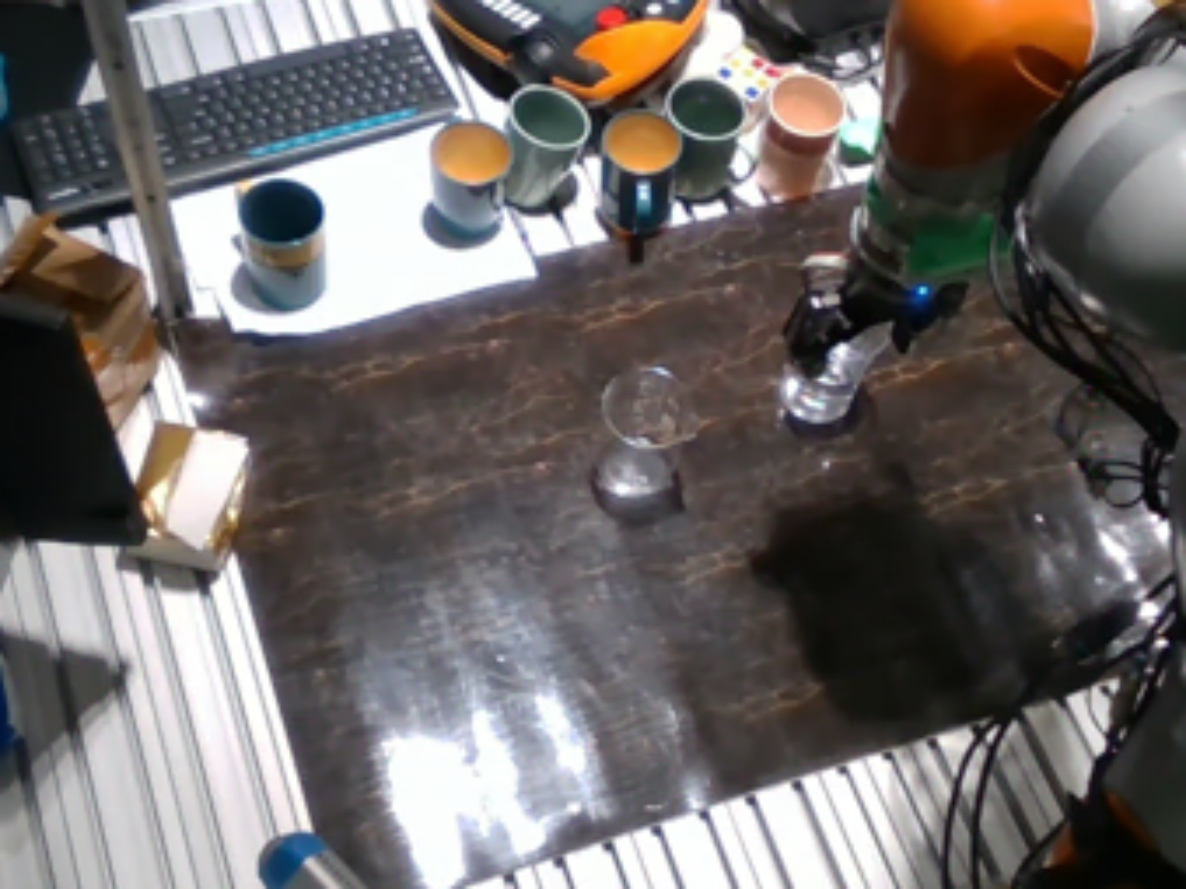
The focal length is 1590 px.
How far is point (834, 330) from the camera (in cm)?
127.1
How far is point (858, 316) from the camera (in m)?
1.26
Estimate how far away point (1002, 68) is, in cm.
95.9
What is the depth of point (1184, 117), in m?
0.85
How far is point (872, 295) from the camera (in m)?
1.22
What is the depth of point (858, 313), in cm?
125.4
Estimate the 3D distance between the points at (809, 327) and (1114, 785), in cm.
45.4
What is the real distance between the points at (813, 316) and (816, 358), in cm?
6.9
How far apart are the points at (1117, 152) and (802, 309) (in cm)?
41.1
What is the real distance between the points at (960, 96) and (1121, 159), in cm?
15.5
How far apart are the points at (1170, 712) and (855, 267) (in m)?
0.46
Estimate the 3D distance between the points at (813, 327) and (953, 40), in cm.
31.9
